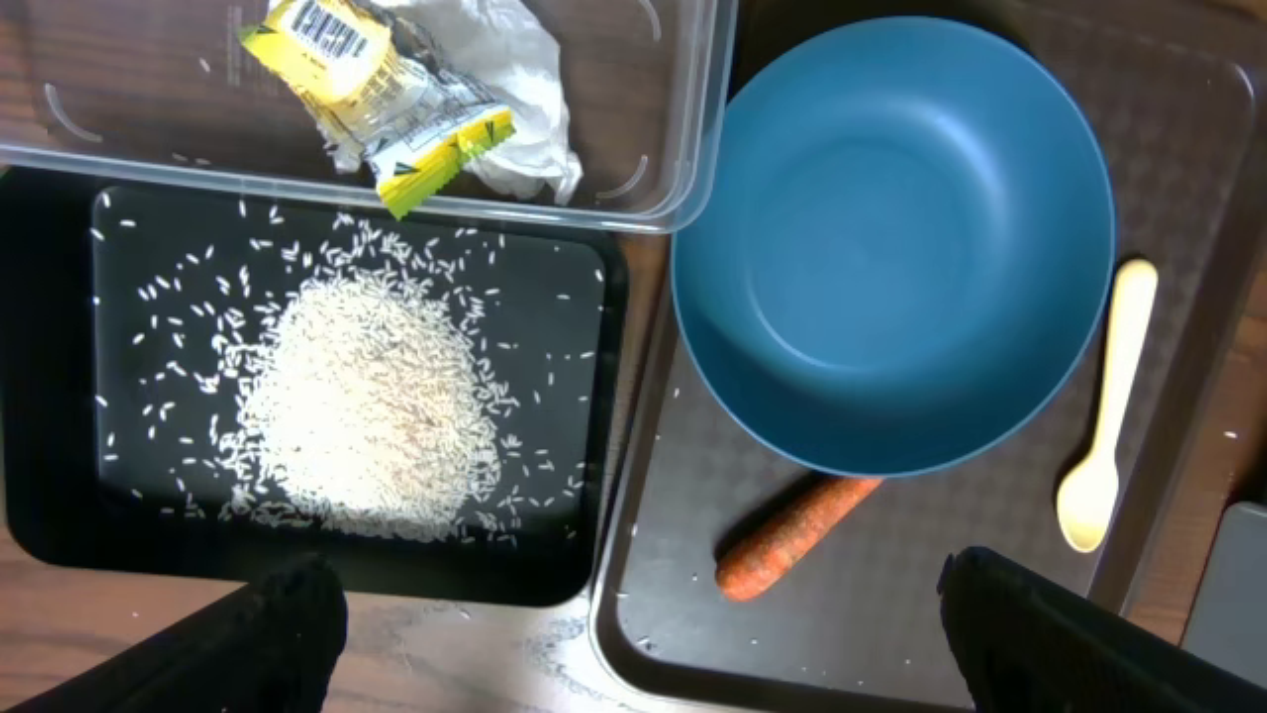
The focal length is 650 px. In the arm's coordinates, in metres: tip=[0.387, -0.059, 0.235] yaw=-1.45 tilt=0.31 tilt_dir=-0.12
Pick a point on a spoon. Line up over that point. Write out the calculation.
Spoon: pixel (1089, 488)
Spot straight below the gripper: (600, 351)
Error right in the picture ≈ 0.273 m
Error up in the picture ≈ -0.076 m
Picture right, in the arm's axes = (cos(yaw), sin(yaw)) = (cos(-1.45), sin(-1.45)) = (0.121, -0.993)
Picture up, in the arm's axes = (-sin(yaw), cos(yaw)) = (0.993, 0.121)
Move = error right × picture right + error up × picture up = 0.273 × (0.121, -0.993) + (-0.076) × (0.993, 0.121) = (-0.042, -0.280) m
Goal = tip + move = (0.387, -0.059) + (-0.042, -0.280) = (0.345, -0.339) m
Distance to move = √((-0.042)² + (-0.280)²) = 0.283 m
Lined up to begin with (within 0.02 m)? 0.283 ≥ 0.02, so no
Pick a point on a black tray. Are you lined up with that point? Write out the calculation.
Black tray: pixel (82, 523)
Spot straight below the gripper: (600, 351)
Error right in the picture ≈ -0.260 m
Error up in the picture ≈ -0.086 m
Picture right, in the arm's axes = (cos(yaw), sin(yaw)) = (cos(-1.45), sin(-1.45)) = (0.121, -0.993)
Picture up, in the arm's axes = (-sin(yaw), cos(yaw)) = (0.993, 0.121)
Move = error right × picture right + error up × picture up = -0.260 × (0.121, -0.993) + (-0.086) × (0.993, 0.121) = (-0.117, 0.248) m
Goal = tip + move = (0.387, -0.059) + (-0.117, 0.248) = (0.270, 0.189) m
Distance to move = √((-0.117)² + 0.248²) = 0.274 m
Lined up (within 0.02 m)? 0.274 ≥ 0.02, so no
